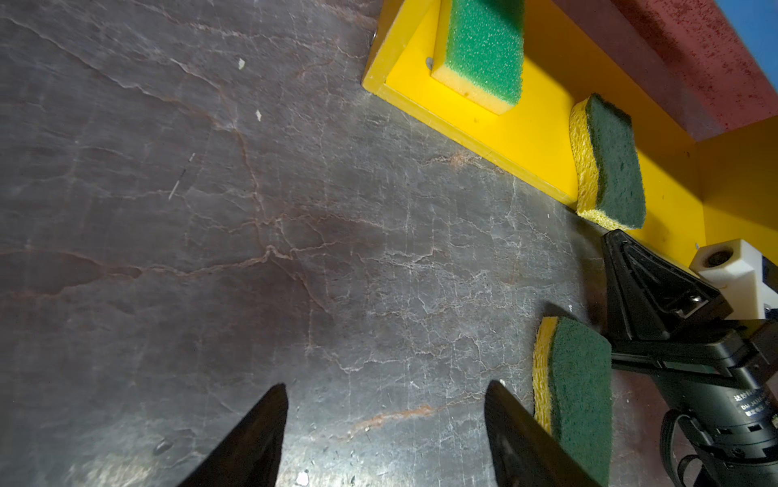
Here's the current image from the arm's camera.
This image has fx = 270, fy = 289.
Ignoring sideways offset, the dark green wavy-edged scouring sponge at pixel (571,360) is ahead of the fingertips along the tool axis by 8.3 cm.
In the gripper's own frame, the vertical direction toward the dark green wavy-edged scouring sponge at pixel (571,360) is down.
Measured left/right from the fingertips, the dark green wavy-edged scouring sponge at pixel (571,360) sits 13.9 cm right.
